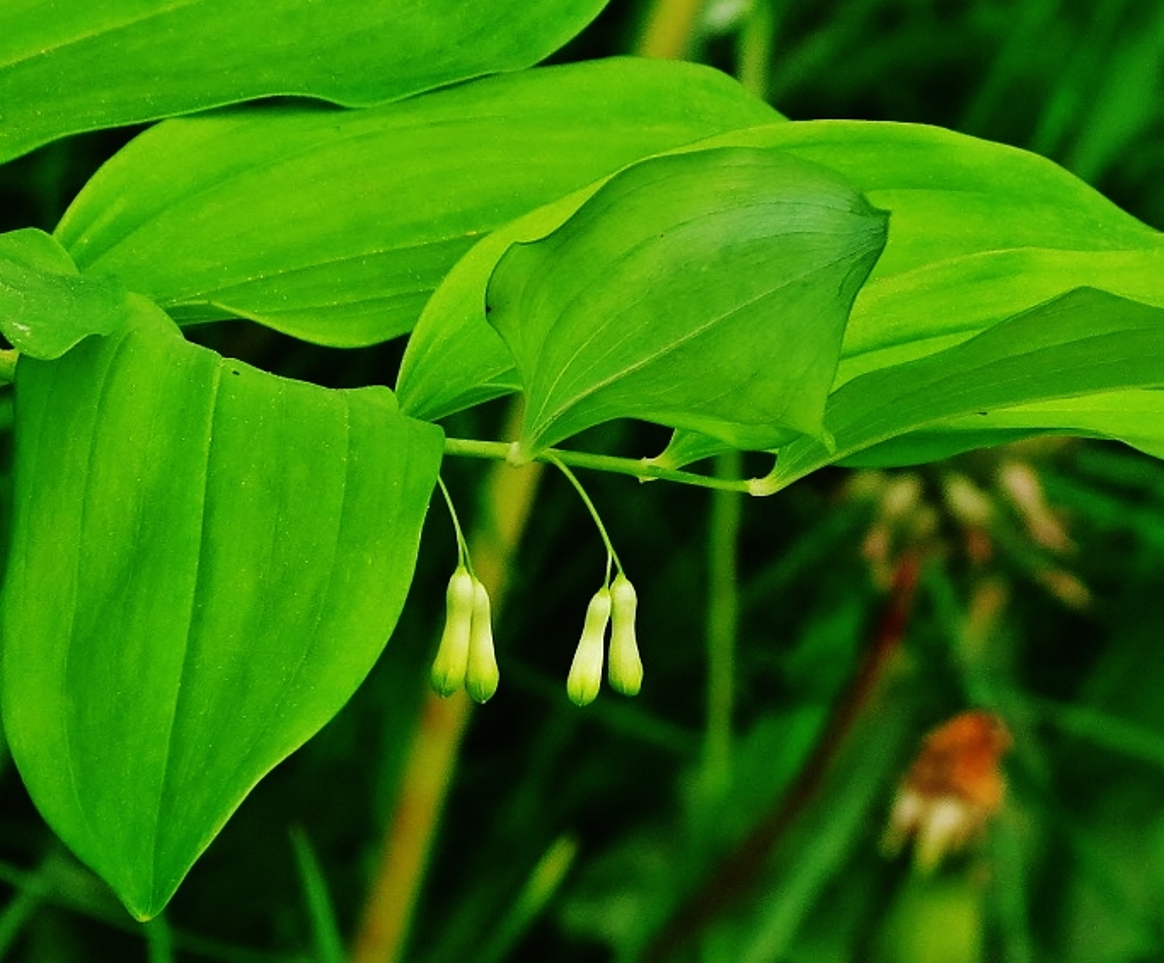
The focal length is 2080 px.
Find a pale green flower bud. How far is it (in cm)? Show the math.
Position in the image: (454, 634)
Edge pixels: (445, 694), (464, 566)
Apparent size = sqrt((464 - 445)**2 + (694 - 566)**2) = 129 px
Actual size ~ 1.5 cm
Distance = focal length * actual size / apparent size = 2080 * 1.5 / 129 = 24.2 cm
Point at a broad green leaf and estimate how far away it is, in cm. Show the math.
Position in the image: (374, 193)
Edge pixels: (77, 259), (757, 101)
Apparent size = sqrt((757 - 77)**2 + (259 - 101)**2) = 698 px
Actual size ~ 9.0 cm
Distance = focal length * actual size / apparent size = 2080 * 9.0 / 698 = 26.8 cm
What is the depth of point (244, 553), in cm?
23.2
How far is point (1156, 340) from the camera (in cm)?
22.4
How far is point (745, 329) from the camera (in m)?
0.220
